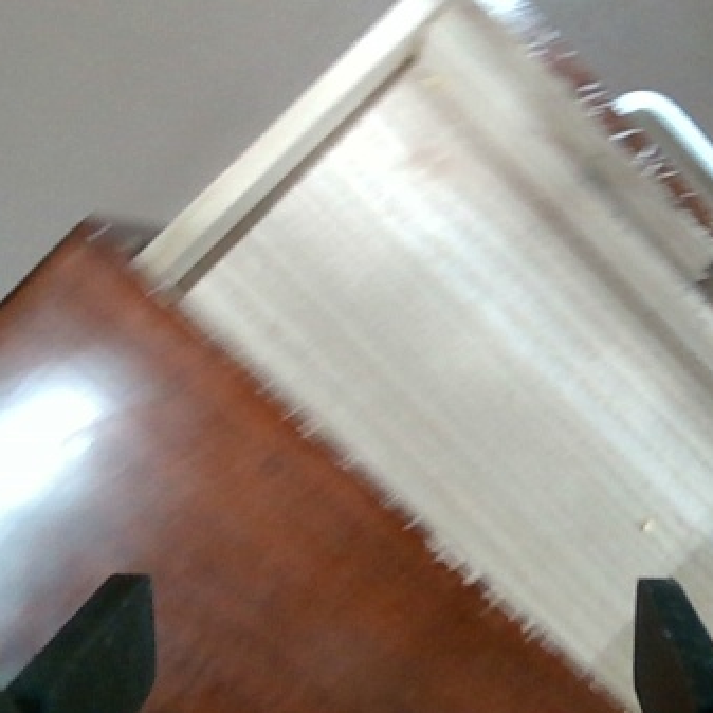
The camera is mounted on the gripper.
Q1. does the handle at [661, 117] fall within 20cm of gripper tips
Return JSON.
A1. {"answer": false}

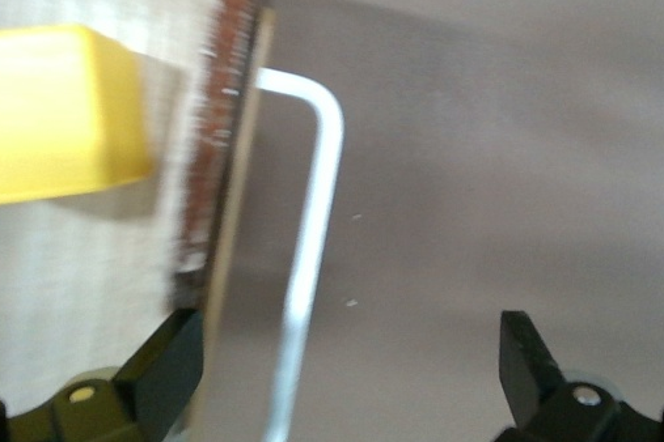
Q2. does the yellow block at [51, 101] fall within 8cm of gripper tips
Return JSON.
A2. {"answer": false}

